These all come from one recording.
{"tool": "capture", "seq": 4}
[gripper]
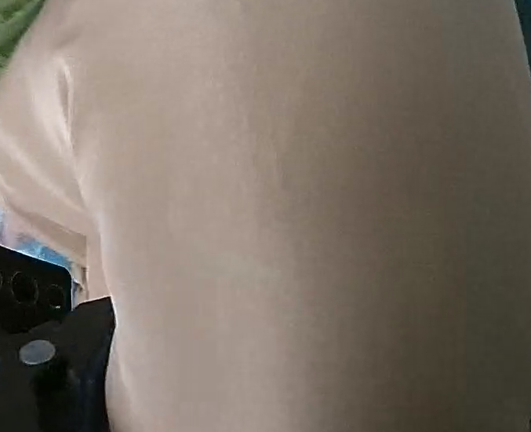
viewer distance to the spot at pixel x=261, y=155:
7cm
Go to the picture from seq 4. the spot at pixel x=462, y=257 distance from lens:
7cm
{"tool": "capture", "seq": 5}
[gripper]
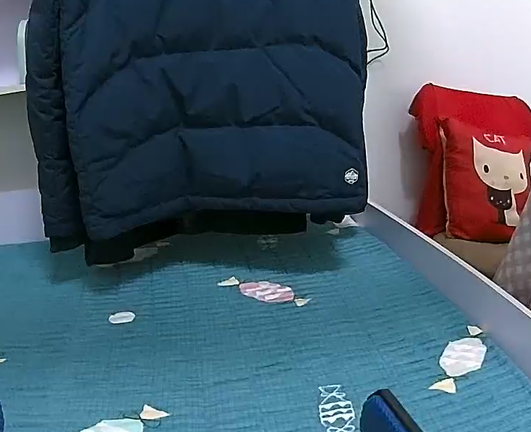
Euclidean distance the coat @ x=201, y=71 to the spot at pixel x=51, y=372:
52cm
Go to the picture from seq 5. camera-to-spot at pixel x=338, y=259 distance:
92cm
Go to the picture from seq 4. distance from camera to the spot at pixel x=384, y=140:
7cm
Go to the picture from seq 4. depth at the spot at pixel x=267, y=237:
7cm
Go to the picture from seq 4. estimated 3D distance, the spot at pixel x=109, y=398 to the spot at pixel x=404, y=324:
5cm
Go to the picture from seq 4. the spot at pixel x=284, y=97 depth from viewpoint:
7cm
